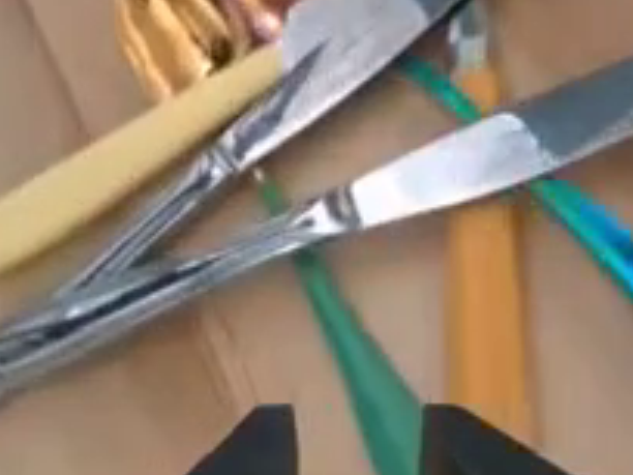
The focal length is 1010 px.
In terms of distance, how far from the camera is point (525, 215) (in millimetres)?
242

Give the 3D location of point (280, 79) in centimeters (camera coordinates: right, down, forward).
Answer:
(-1.0, -4.2, 27.0)

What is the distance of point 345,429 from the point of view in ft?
0.79

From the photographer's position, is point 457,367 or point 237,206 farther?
point 237,206

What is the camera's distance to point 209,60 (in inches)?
10.75

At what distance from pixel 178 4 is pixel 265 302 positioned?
8.5cm

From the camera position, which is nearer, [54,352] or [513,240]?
[513,240]

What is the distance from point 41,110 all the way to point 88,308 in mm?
77

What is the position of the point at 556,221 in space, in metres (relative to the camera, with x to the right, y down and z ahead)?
(0.056, -0.003, 0.239)

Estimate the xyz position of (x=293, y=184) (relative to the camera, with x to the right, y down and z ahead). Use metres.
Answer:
(-0.007, -0.014, 0.268)

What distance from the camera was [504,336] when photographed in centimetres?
22.8

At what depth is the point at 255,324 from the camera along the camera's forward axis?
0.847ft

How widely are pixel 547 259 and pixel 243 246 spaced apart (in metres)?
0.07

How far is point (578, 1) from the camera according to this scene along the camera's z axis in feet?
0.84

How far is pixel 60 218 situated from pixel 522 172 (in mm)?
129

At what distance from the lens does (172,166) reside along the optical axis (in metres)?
0.28

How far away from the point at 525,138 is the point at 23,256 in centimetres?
14.3

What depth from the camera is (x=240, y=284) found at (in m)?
0.26

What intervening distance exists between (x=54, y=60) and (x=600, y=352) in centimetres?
18.8

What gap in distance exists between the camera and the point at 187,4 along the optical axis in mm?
275
